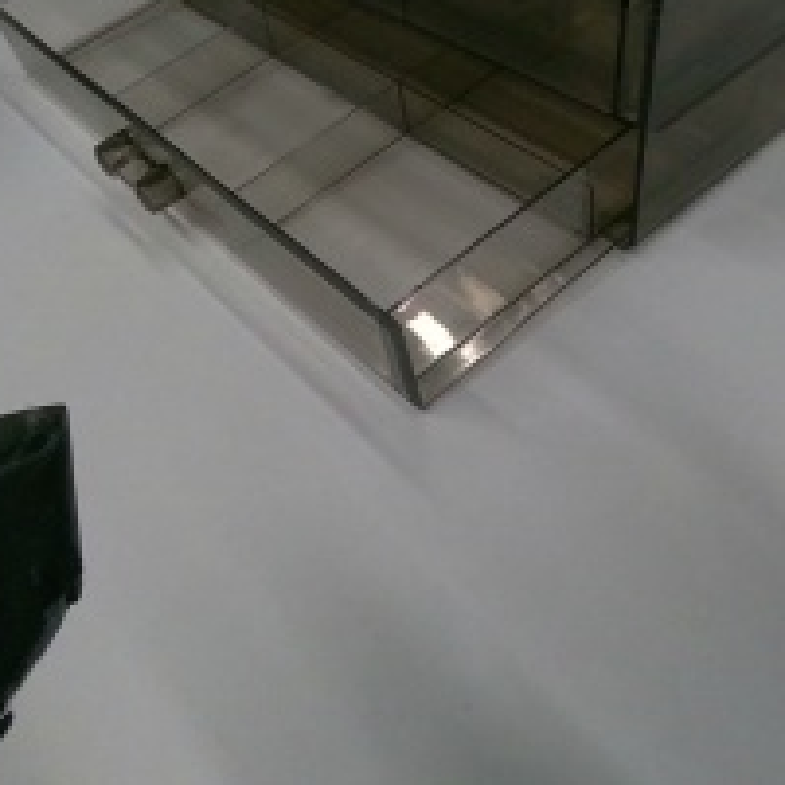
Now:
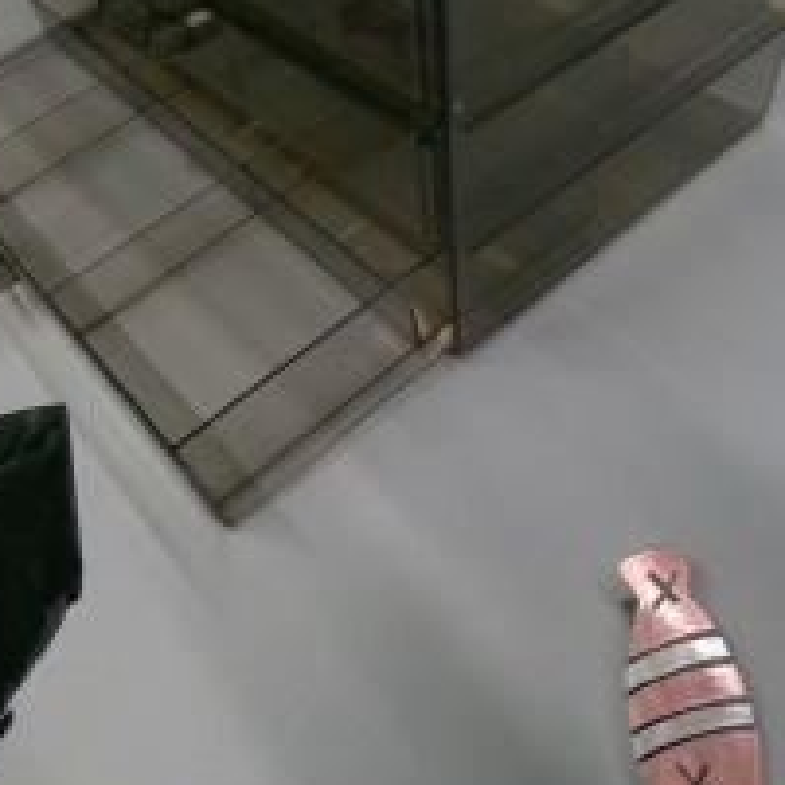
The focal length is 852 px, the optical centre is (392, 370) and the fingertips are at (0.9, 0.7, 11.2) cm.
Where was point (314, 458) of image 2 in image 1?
[498, 345]
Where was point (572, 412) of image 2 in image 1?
[753, 295]
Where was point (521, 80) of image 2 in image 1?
out of view
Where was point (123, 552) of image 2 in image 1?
[313, 439]
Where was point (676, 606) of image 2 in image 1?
out of view
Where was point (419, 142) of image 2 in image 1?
[624, 6]
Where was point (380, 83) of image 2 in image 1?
out of view
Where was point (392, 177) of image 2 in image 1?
[581, 59]
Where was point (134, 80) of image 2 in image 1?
[275, 15]
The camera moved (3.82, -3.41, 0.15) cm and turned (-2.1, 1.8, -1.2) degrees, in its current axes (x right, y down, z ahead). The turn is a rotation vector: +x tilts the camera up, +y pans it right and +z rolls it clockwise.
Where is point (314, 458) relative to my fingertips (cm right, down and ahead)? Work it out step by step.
In image 1: (498, 345)
Lens distortion: small
Corrected for the turn = (498, 345) rotated by (2.1, -1.8, 1.2) degrees = (472, 316)
Shift in x = 472 - 314 = 158 px
Pixels from centre = 472 - 392 = 80 px
Depth = (focal length * move right - pixels from centre * move ahead) / shift = (852 * 3.82 - 80 * 0.15) / 158 = (3254.64 - 12) / 158 = 3242.64 / 158 = 20.5 cm
Right of the camera = (x - centre x) * depth / focal length = (314 - 392) * 20.5 / 852 = -1.9 cm
Down from the camera = (y - centre y) * depth / focal length = (458 - 370) * 20.5 / 852 = 2.1 cm
From the fingertips = (right, down, depth) - fingertips = (-1.9, 2.1, 20.5) - (0.9, 0.7, 11.2) = (-2.8, 1.4, 9.3) cm
Between the fingers? no
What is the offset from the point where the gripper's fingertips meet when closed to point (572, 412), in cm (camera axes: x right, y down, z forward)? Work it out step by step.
In image 1: (753, 295)
Lens distortion: small
Corrected for the turn = (753, 295) rotated by (2.1, -1.8, 1.2) degrees = (725, 272)
Shift in x = 725 - 572 = 153 px
Pixels from centre = 725 - 392 = 333 px
Depth = (focal length * move right - pixels from centre * move ahead) / shift = (852 * 3.82 - 333 * 0.15) / 153 = (3254.64 - 49.95) / 153 = 3204.69 / 153 = 20.9 cm
Right of the camera = (x - centre x) * depth / focal length = (572 - 392) * 20.9 / 852 = 4.4 cm
Down from the camera = (y - centre y) * depth / focal length = (412 - 370) * 20.9 / 852 = 1.0 cm
From the fingertips = (right, down, depth) - fingertips = (4.4, 1.0, 20.9) - (0.9, 0.7, 11.2) = (3.5, 0.3, 9.7) cm
Between the fingers? no
